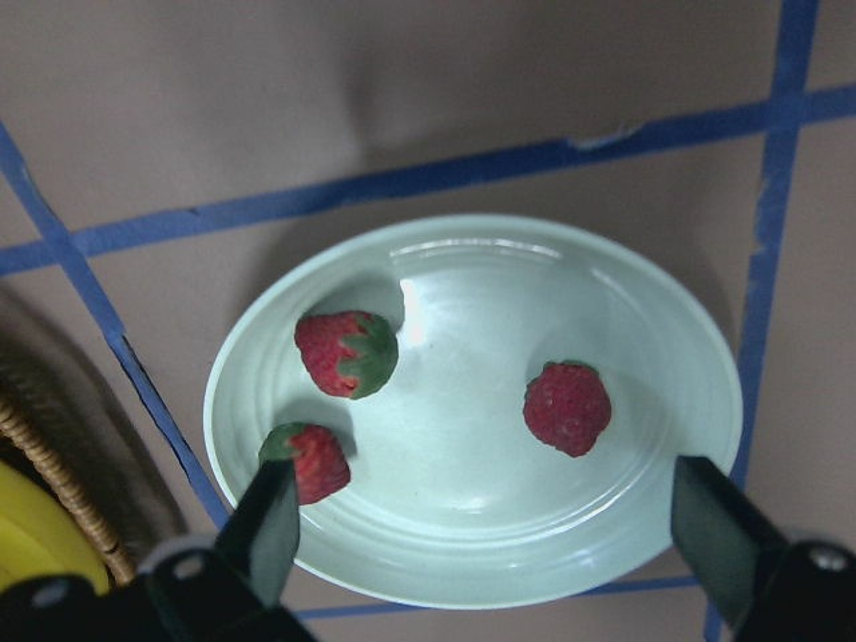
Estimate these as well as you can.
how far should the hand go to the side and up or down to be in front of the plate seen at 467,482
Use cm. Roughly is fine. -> Left 0 cm / down 5 cm.
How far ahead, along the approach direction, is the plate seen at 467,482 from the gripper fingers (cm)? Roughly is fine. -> 10 cm.
